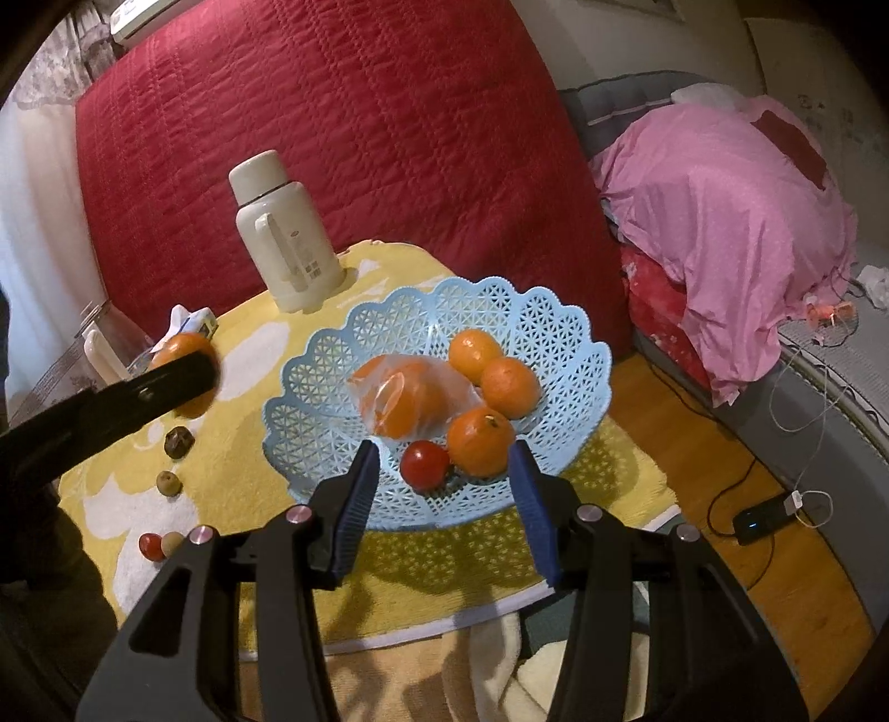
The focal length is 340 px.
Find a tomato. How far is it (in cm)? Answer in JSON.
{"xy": [424, 467], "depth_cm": 17.9}
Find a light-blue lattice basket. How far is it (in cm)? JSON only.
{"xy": [316, 430], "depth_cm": 21.9}
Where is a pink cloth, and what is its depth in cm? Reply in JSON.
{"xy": [699, 189], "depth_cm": 62.4}
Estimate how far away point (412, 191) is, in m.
0.91
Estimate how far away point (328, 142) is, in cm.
81.4
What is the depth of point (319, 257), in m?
0.47
